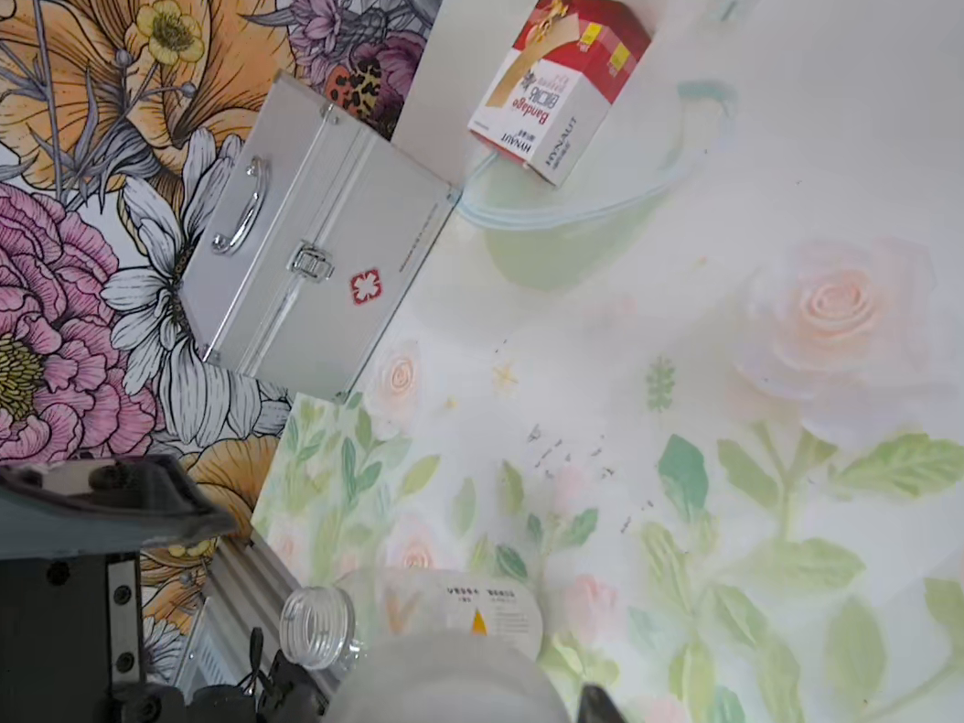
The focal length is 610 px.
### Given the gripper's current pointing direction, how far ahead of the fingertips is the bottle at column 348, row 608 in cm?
about 18.1 centimetres

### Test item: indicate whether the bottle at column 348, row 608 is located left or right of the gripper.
left

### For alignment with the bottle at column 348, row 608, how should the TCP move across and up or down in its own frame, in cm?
left by 5.5 centimetres, down by 17.4 centimetres

